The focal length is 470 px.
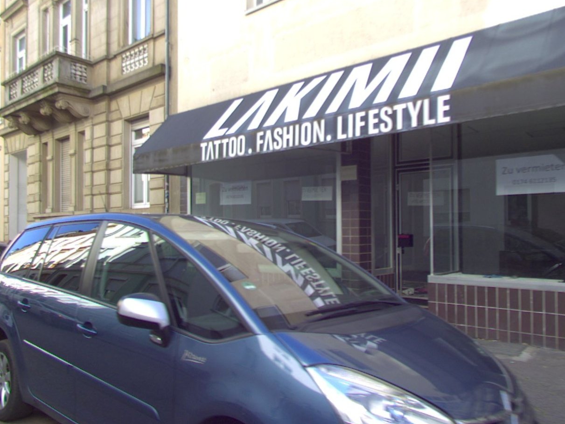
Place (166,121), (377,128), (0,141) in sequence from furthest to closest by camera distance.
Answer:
1. (0,141)
2. (166,121)
3. (377,128)

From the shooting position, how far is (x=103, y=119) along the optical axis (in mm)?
11363

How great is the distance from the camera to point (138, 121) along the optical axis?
1092 centimetres

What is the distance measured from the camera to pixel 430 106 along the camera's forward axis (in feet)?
16.2

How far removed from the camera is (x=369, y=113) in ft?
17.6

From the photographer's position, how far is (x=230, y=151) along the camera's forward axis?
22.4 ft

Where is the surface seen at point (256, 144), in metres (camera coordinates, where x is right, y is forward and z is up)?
(-0.35, 6.44, 0.91)

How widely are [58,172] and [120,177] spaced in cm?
338

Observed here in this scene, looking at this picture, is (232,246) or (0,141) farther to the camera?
(0,141)

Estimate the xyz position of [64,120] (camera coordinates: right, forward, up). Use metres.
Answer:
(-5.71, 12.16, 2.32)

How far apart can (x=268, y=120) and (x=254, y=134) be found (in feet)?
0.90

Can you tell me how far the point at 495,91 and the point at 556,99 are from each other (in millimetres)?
521

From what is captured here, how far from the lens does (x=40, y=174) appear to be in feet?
44.8

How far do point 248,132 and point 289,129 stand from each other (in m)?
0.74

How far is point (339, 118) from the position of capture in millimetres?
5649

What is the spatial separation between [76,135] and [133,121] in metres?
2.25

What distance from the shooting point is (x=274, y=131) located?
6.31 meters

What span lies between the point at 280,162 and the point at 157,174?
3.04 meters

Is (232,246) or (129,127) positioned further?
(129,127)

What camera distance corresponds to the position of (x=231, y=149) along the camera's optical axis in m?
6.81

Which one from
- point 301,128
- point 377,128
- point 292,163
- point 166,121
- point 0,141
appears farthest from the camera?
point 0,141

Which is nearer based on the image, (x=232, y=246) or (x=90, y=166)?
(x=232, y=246)

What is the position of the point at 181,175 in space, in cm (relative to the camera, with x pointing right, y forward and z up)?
(-206, 950, 72)
